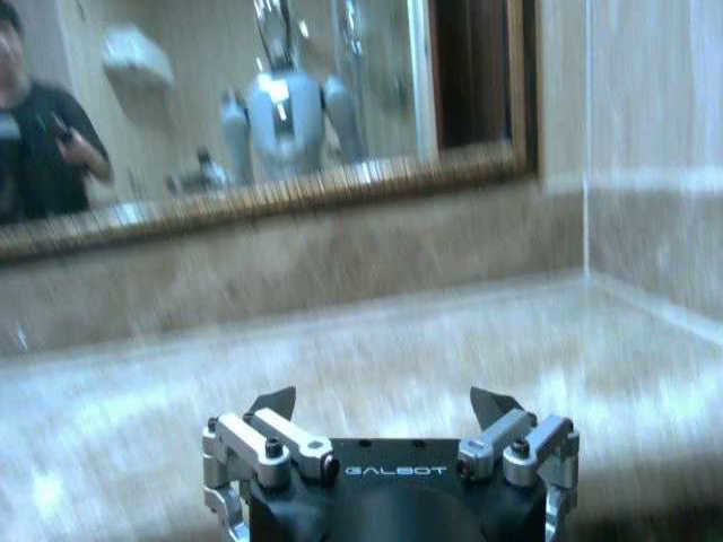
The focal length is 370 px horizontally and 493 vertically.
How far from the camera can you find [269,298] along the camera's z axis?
0.645 m

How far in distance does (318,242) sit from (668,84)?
50.6 cm

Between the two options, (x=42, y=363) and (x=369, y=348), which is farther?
(x=42, y=363)

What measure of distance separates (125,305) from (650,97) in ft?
2.776

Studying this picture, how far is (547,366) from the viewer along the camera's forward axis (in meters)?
0.377

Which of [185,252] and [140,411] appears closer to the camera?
[140,411]

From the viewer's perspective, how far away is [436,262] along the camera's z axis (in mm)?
626

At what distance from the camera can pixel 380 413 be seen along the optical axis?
352mm

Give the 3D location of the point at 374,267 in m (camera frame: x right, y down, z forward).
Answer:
(0.018, -0.014, 0.632)

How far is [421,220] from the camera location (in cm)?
62.1

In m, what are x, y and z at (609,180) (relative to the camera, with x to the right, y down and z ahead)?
(0.367, -0.110, 0.545)

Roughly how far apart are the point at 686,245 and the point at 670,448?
0.237 metres

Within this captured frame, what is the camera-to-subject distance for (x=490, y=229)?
2.021 ft

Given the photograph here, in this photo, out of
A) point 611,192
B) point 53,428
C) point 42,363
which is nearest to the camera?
point 53,428

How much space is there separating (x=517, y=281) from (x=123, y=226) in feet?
2.214

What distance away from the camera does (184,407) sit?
41.8cm

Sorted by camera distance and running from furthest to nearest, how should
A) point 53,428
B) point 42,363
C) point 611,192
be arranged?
point 42,363
point 611,192
point 53,428

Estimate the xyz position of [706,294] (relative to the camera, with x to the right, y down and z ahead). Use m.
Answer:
(0.374, 0.013, 0.397)

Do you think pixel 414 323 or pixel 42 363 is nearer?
pixel 414 323

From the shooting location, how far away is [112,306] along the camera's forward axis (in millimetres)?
656

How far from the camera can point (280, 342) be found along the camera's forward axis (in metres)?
0.540

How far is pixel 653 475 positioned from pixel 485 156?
40.7 cm

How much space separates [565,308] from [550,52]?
0.328 meters
